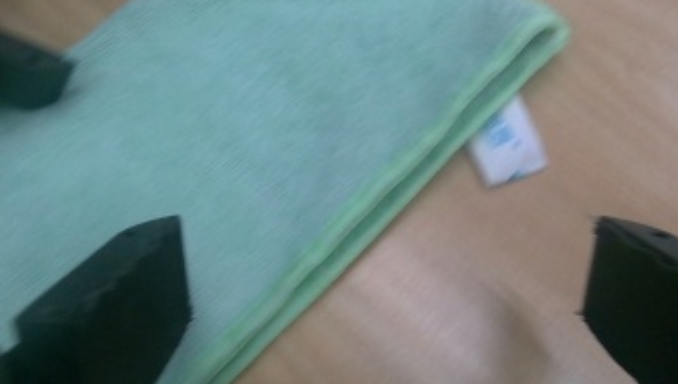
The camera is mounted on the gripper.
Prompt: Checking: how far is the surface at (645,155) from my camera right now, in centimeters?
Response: 13.9 centimeters

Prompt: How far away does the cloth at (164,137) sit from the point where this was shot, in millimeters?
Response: 143 millimeters

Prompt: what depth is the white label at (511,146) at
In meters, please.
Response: 0.139 meters

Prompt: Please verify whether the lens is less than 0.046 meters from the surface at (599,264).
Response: no

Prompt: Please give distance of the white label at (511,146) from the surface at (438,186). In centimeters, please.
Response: 2.6 centimeters

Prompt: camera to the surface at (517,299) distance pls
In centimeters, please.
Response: 12.0 centimeters

